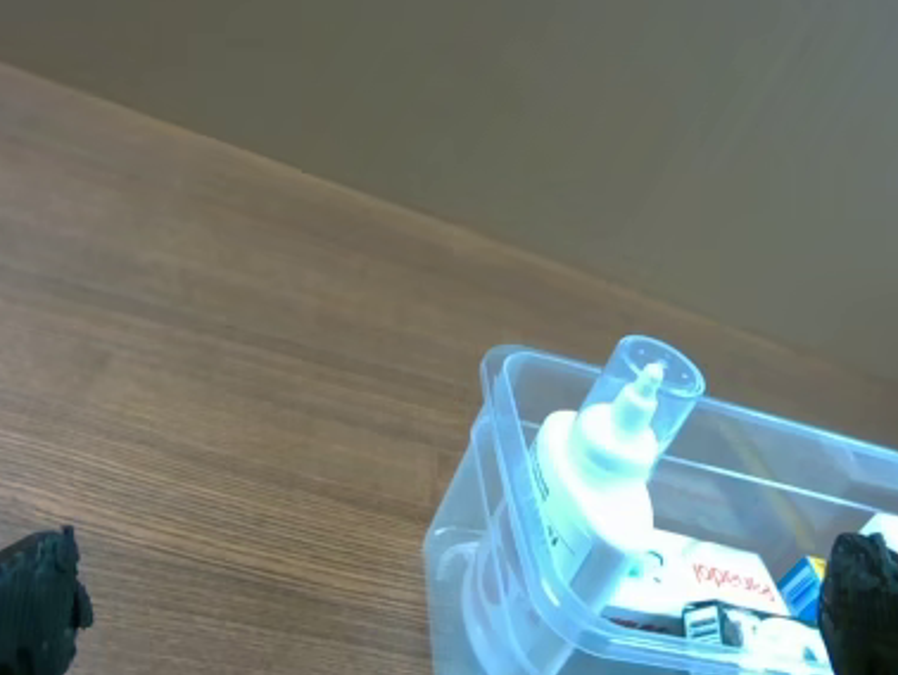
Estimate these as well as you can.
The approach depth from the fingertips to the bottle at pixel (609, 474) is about 12.3 cm.
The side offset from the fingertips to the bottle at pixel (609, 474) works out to 4.9 cm to the right.
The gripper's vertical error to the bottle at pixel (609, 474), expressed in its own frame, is 8.4 cm down.
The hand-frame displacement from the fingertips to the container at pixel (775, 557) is 16.2 cm to the right, 21.6 cm down and 22.1 cm forward.
